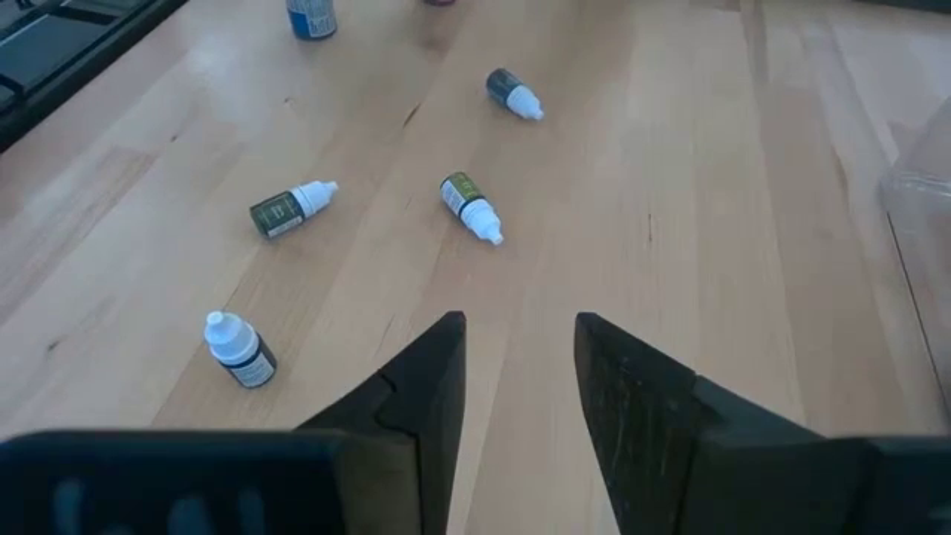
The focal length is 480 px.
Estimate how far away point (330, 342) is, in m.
0.227
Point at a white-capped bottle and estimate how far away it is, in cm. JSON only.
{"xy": [242, 354], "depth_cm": 19.3}
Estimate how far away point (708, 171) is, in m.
0.306
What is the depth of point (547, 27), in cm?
39.8
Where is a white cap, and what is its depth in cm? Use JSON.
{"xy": [312, 193], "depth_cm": 26.3}
